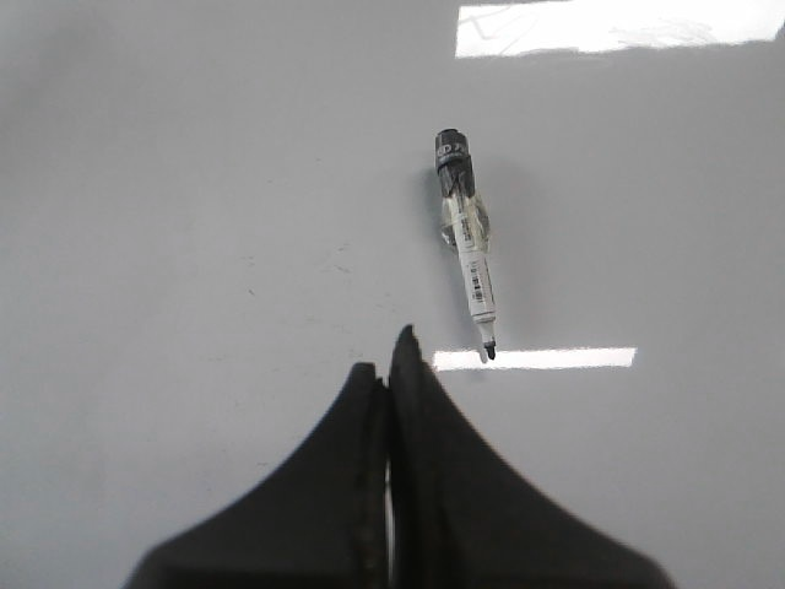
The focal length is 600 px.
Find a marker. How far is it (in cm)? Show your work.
Position in the image: (467, 246)
Endpoints: (455, 129), (475, 322)
Apparent span = √((475 - 455)² + (322 - 129)²) = 194 px
Physical span ≈ 11.4 cm
Distance from the camera = focal length · physical span / apparent span = 600 · 11.4 / 194 = 35.3 cm
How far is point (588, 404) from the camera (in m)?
0.351
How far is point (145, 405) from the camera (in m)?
0.349
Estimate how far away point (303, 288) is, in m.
0.364
